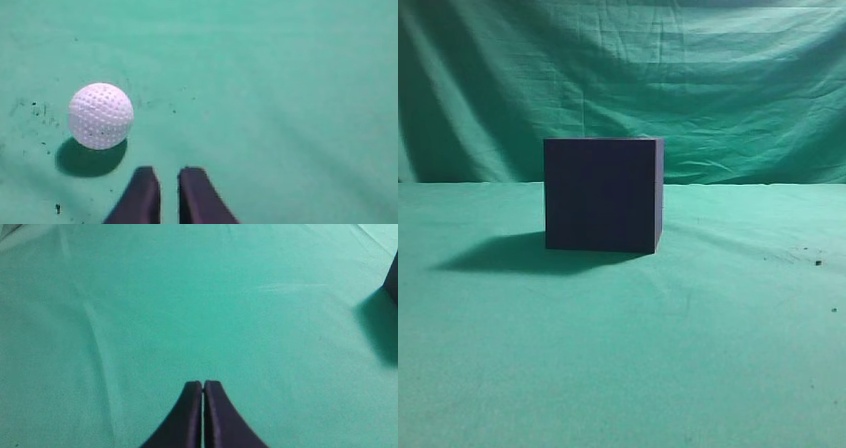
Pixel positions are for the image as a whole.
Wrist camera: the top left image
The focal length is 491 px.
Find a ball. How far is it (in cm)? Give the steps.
Position in the image: (100, 115)
Edge pixels: (100, 82), (100, 150)
Span in pixels = 150 - 82 = 68 px
Physical span ~ 3.9 cm
Distance from the camera = focal length * physical span / span in pixels = 491 * 3.9 / 68 = 28.2 cm
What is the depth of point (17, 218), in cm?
26.4
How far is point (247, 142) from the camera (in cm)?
28.9
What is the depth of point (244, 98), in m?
0.318
